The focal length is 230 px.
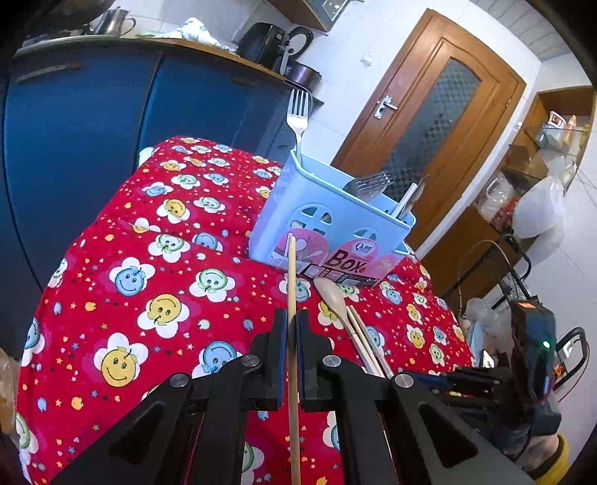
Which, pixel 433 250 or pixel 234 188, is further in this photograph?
pixel 433 250

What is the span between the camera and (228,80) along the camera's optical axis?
0.565 meters

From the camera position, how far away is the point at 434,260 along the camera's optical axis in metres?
1.310

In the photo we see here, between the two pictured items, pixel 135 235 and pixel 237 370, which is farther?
pixel 135 235

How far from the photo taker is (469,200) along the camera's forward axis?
45.70 inches

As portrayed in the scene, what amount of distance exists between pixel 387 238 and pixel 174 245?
0.221m

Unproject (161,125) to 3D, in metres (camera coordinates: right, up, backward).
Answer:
(-0.363, 0.356, -0.483)

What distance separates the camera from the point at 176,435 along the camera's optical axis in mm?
44

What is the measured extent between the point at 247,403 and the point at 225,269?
160mm

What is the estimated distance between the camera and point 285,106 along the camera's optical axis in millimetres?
1006

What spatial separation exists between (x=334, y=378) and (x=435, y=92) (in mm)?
1654

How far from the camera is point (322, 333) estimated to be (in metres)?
0.207

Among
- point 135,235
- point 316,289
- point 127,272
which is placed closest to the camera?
point 127,272

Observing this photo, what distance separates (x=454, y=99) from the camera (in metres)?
0.938

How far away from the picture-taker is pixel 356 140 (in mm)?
1325

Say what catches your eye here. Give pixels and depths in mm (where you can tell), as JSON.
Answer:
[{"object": "single thin wooden chopstick", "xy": [292, 335]}, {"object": "red smiley-flower cloth", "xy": [141, 298], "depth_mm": 151}]

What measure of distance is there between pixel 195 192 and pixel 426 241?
1613 mm

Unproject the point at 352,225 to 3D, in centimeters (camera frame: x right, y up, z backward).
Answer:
(5.7, 2.9, -21.8)
